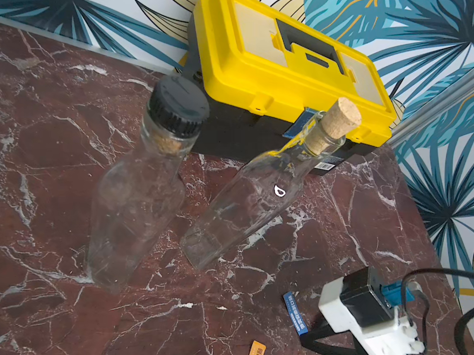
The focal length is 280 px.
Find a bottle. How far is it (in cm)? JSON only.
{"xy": [140, 193], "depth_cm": 17.7}
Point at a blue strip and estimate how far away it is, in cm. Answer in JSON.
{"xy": [294, 314], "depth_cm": 44.4}
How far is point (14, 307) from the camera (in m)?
0.291
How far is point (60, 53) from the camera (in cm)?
44.0
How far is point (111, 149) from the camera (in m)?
0.415
